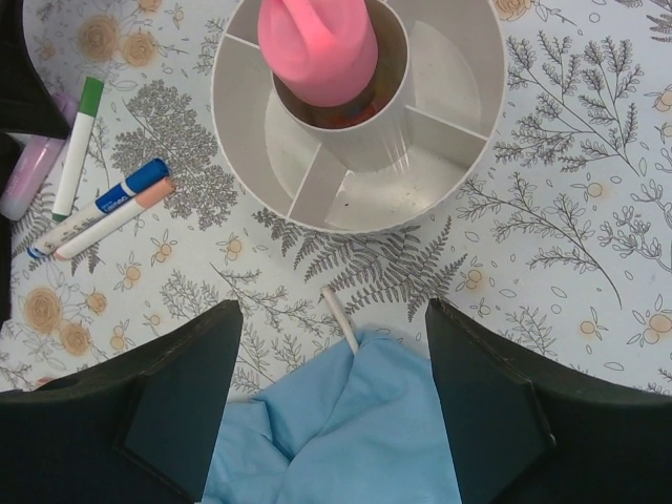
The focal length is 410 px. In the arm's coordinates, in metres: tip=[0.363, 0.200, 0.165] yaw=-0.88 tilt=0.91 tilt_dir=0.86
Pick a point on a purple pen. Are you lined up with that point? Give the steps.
Purple pen: pixel (36, 162)
Going straight down, the gripper lands at: (379, 286)
Offset right in the picture ≈ -0.286 m
Offset up in the picture ≈ 0.100 m
Picture right, in the arm's axes = (cos(yaw), sin(yaw)) = (cos(-0.88), sin(-0.88)) = (0.637, -0.771)
Picture up, in the arm's axes = (-sin(yaw), cos(yaw)) = (0.771, 0.637)
Move = offset right × picture right + offset up × picture up = -0.286 × (0.637, -0.771) + 0.100 × (0.771, 0.637) = (-0.105, 0.284) m
Target = tip + move = (0.363, 0.200) + (-0.105, 0.284) = (0.258, 0.484) m
Distance to move = √((-0.105)² + 0.284²) = 0.303 m
Lined up (within 0.02 m)? 0.303 ≥ 0.02, so no
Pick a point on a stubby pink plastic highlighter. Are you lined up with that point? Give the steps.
Stubby pink plastic highlighter: pixel (318, 44)
Going straight down, the gripper lands at: (379, 286)
Offset right in the picture ≈ -0.002 m
Offset up in the picture ≈ 0.091 m
Picture right, in the arm's axes = (cos(yaw), sin(yaw)) = (cos(-0.88), sin(-0.88)) = (0.637, -0.771)
Picture up, in the arm's axes = (-sin(yaw), cos(yaw)) = (0.771, 0.637)
Move = offset right × picture right + offset up × picture up = -0.002 × (0.637, -0.771) + 0.091 × (0.771, 0.637) = (0.069, 0.060) m
Target = tip + move = (0.363, 0.200) + (0.069, 0.060) = (0.432, 0.260) m
Distance to move = √(0.069² + 0.060²) = 0.091 m
Lined up (within 0.02 m)? 0.091 ≥ 0.02, so no
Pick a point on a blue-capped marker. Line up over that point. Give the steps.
Blue-capped marker: pixel (154, 170)
Going straight down, the gripper lands at: (379, 286)
Offset right in the picture ≈ -0.172 m
Offset up in the picture ≈ 0.087 m
Picture right, in the arm's axes = (cos(yaw), sin(yaw)) = (cos(-0.88), sin(-0.88)) = (0.637, -0.771)
Picture up, in the arm's axes = (-sin(yaw), cos(yaw)) = (0.771, 0.637)
Move = offset right × picture right + offset up × picture up = -0.172 × (0.637, -0.771) + 0.087 × (0.771, 0.637) = (-0.042, 0.188) m
Target = tip + move = (0.363, 0.200) + (-0.042, 0.188) = (0.321, 0.388) m
Distance to move = √((-0.042)² + 0.188²) = 0.193 m
Lined up before the move (within 0.02 m)? 0.193 ≥ 0.02, so no
